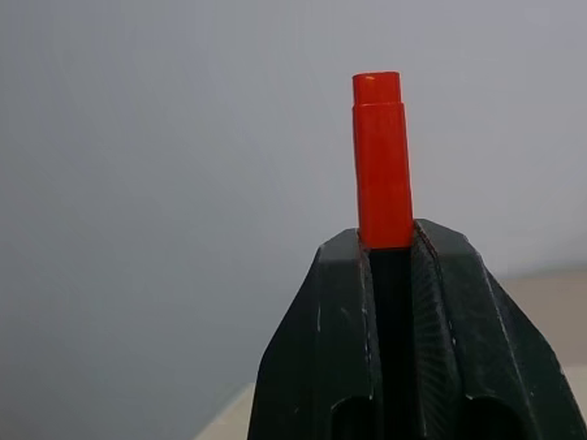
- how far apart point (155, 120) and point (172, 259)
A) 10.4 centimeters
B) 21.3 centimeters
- B
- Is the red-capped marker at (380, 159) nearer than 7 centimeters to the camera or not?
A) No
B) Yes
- A
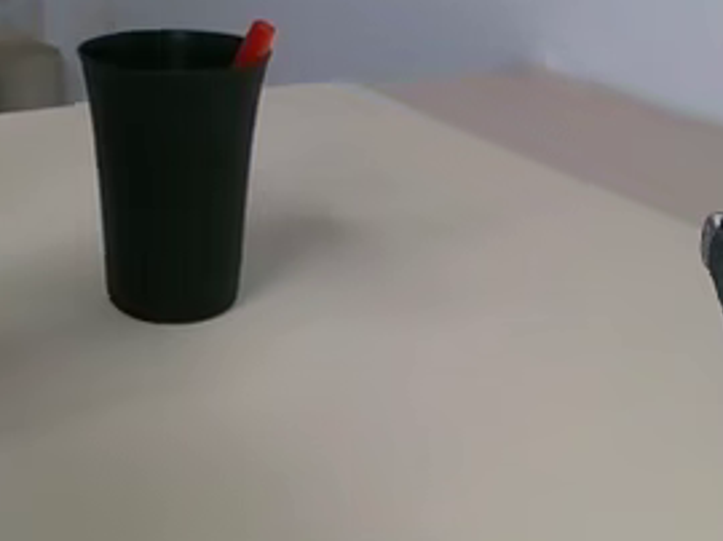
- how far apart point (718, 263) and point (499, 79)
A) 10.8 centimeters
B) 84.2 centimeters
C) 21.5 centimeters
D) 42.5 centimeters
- B
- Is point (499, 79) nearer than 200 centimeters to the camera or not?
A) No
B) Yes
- B
